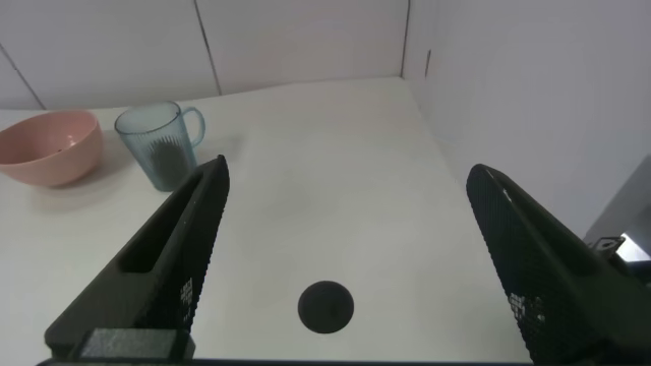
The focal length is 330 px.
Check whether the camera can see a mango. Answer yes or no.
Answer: No
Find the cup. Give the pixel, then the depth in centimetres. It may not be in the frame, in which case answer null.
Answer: (158,144), 42.6 cm
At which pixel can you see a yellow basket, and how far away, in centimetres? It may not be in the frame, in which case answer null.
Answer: null
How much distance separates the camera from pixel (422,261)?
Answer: 37.8 cm
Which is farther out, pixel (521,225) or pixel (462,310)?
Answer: Pixel (462,310)
